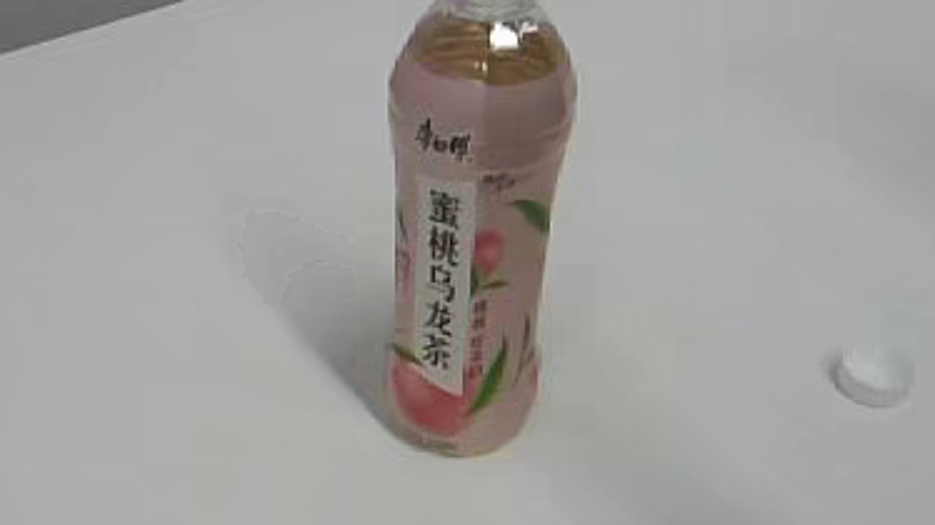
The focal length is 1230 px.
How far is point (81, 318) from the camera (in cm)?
55.2
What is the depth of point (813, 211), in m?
0.62
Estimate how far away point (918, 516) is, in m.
0.47
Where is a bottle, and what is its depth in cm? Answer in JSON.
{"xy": [481, 86], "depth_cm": 38.5}
